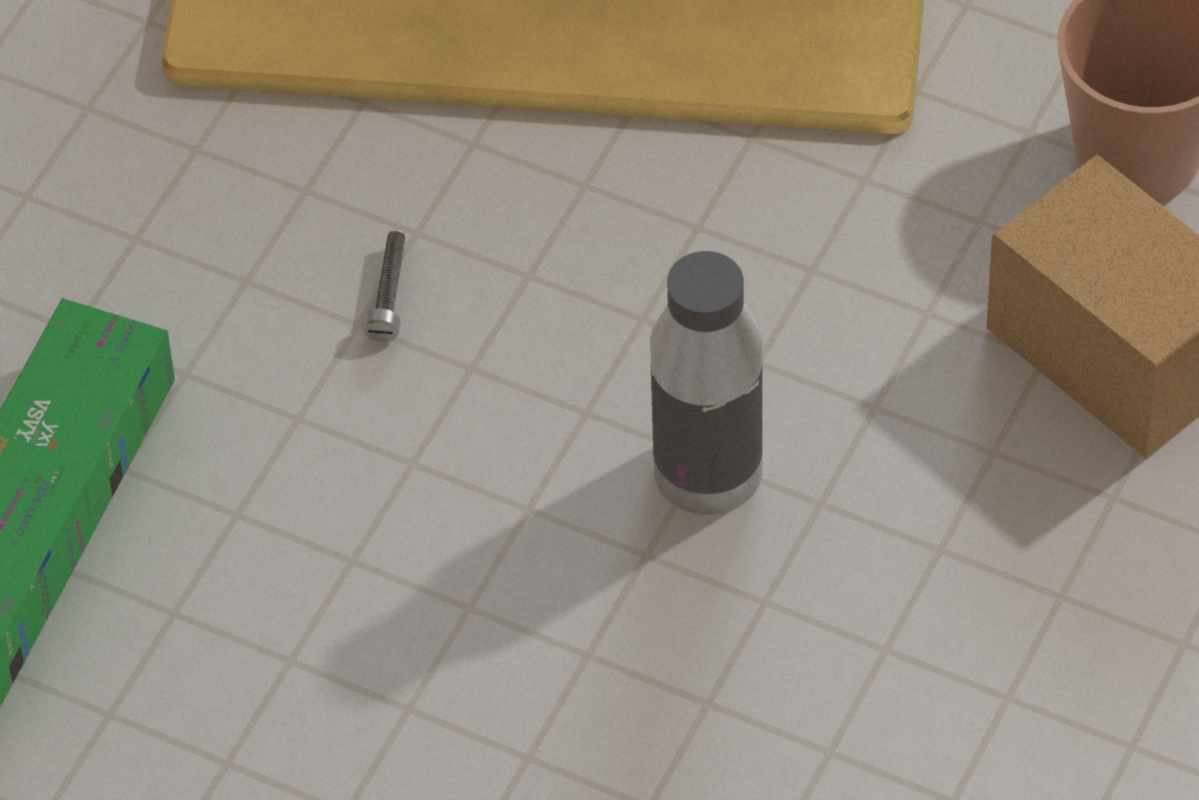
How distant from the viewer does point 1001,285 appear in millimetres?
2209

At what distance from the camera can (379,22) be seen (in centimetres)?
233.1

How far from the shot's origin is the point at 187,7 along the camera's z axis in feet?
7.675

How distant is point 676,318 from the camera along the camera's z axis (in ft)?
6.899

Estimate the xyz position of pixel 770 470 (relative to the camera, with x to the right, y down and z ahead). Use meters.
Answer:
(0.070, 0.029, 2.203)

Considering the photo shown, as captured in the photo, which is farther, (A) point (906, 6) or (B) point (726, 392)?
(A) point (906, 6)

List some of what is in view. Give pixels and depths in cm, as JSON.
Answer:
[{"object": "bottle", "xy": [706, 388], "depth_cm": 212.0}]

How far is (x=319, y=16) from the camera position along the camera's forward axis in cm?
233.4

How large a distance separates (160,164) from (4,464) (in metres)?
0.192

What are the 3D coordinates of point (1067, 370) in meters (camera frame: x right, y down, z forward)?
(0.192, -0.012, 2.209)

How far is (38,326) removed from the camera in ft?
7.399

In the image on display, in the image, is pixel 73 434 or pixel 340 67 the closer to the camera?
pixel 73 434

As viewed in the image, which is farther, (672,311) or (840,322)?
(840,322)

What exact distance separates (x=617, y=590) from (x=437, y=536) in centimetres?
7.8

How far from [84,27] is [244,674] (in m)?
0.347

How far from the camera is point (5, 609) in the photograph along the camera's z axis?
2.129 metres

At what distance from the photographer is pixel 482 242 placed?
227.6 cm

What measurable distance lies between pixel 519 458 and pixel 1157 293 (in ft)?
0.883
